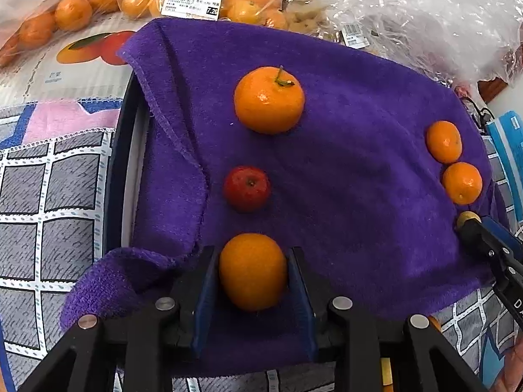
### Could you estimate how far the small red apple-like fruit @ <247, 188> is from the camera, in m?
About 0.130 m

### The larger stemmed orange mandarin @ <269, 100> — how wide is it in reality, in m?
About 0.043 m

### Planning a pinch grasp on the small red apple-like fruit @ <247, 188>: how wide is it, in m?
About 0.024 m

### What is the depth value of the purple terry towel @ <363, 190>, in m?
About 0.170 m

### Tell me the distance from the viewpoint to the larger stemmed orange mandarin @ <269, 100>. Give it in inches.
About 5.5 in

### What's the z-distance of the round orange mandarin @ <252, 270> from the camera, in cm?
About 10.3 cm

